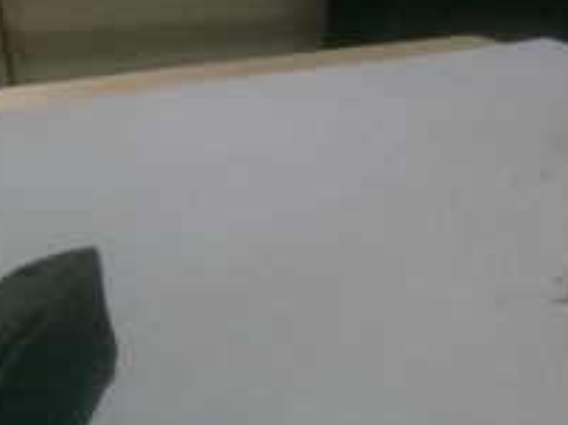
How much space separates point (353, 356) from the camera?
220 mm

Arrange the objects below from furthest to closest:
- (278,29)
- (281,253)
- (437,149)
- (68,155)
(278,29) → (437,149) → (68,155) → (281,253)

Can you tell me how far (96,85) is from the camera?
49.4cm

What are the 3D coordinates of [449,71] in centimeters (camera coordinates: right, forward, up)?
(14.7, 53.2, 12.5)

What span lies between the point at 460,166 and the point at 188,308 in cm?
20.5

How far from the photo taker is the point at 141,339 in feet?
0.729

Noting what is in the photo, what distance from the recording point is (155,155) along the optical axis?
0.351 meters

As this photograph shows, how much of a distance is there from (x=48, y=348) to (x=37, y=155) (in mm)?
288

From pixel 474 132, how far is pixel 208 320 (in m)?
0.260

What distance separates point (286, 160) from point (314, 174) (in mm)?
21

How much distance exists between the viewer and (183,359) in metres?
0.215

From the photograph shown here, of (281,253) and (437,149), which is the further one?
(437,149)

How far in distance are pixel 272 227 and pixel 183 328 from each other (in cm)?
8.1

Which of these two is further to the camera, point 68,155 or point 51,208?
point 68,155

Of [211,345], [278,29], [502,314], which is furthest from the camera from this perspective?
[278,29]

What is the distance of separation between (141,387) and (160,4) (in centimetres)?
150.2

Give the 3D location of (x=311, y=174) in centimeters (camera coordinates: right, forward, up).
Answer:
(1.7, 34.5, 2.1)

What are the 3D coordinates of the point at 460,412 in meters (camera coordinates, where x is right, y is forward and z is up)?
(0.060, 0.199, -0.068)

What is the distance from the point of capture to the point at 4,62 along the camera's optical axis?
4.685 ft

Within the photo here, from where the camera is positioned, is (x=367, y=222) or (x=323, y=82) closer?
(x=367, y=222)

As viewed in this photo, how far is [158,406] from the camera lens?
0.642ft

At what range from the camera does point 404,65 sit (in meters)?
0.537

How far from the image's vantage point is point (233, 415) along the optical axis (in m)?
0.195
